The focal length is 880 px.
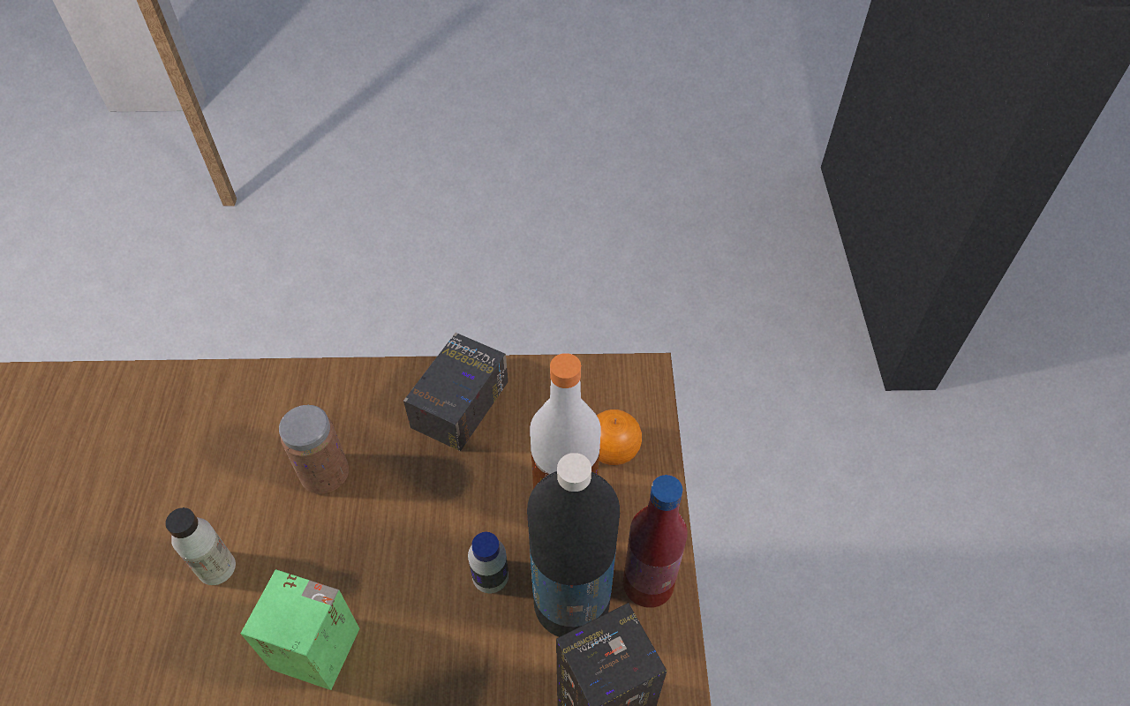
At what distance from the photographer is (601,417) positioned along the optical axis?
1.094 meters

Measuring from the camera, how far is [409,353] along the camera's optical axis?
7.335 ft

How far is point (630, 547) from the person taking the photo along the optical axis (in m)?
0.928

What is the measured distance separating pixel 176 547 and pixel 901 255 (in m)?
1.691

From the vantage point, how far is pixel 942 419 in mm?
2116

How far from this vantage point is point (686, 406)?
2.139 m

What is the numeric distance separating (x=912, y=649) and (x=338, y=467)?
1299mm

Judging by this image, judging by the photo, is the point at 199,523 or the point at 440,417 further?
the point at 440,417

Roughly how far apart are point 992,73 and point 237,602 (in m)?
1.540

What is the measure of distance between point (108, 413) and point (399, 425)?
392 mm

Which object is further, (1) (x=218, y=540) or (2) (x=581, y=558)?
(1) (x=218, y=540)

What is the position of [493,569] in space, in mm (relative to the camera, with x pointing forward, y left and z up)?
(972, 79, -241)

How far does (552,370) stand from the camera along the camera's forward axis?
0.841 metres

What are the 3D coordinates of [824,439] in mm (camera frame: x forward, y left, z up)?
(2082, -616, -207)

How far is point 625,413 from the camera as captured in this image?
3.615ft

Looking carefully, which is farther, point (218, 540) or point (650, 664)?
point (218, 540)

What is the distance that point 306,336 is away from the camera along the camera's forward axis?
7.441ft

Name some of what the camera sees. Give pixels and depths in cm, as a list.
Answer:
- bottle (199,546): 95.7 cm
